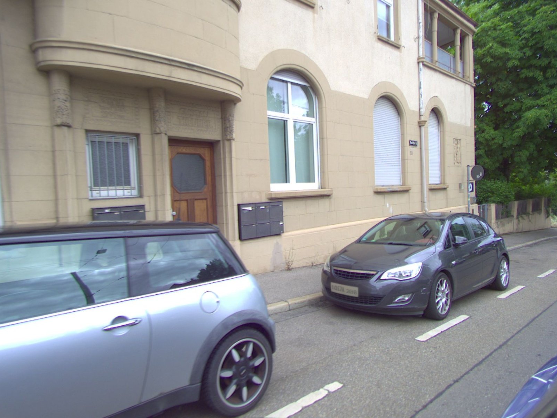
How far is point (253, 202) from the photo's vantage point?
683 cm

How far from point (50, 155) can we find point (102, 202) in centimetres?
91

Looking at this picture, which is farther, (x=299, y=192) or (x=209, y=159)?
(x=299, y=192)

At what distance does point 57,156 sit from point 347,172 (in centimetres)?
662

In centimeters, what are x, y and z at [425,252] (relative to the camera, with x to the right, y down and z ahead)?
(200, 57, 481)

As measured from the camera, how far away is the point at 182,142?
6.20m

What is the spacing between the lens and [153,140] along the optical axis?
5528 millimetres

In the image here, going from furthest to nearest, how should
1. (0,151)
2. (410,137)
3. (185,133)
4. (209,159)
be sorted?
(410,137), (209,159), (185,133), (0,151)

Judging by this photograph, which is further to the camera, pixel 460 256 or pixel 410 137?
pixel 410 137

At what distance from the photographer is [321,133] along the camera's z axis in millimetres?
8576

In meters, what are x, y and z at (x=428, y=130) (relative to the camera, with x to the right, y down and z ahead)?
(5.20, -2.63, 12.19)

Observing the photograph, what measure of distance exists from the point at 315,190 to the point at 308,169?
0.93 meters

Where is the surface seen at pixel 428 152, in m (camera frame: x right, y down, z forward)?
(5.18, -1.90, 12.19)

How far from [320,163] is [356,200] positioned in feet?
5.03

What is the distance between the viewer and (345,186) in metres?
9.05

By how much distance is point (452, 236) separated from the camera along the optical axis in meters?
5.41

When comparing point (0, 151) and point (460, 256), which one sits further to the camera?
point (460, 256)

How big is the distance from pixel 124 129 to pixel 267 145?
11.2 feet

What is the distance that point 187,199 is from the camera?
632 cm

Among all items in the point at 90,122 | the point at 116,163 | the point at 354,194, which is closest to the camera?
the point at 90,122

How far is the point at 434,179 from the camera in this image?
42.6 feet

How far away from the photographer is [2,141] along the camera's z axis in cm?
426

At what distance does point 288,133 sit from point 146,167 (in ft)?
11.8
